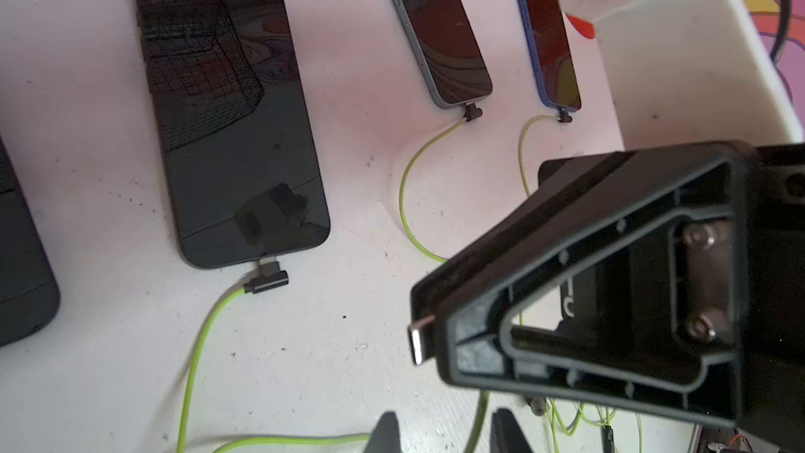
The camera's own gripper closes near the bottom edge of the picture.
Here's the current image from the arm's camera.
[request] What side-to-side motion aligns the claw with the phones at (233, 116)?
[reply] Something like 10.7 cm left.
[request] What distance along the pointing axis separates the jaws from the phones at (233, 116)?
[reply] 13.9 cm ahead.
